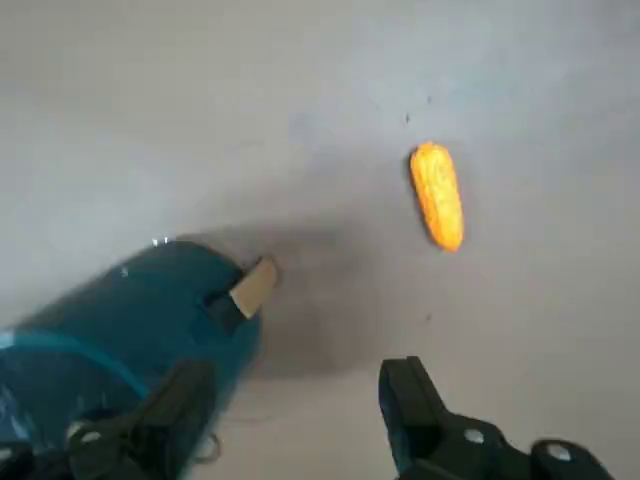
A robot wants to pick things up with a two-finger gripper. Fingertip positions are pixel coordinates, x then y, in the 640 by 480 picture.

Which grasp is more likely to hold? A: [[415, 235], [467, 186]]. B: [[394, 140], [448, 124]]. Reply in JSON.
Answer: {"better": "A", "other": "misses"}

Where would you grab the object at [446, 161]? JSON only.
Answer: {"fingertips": [[410, 203], [463, 188]]}

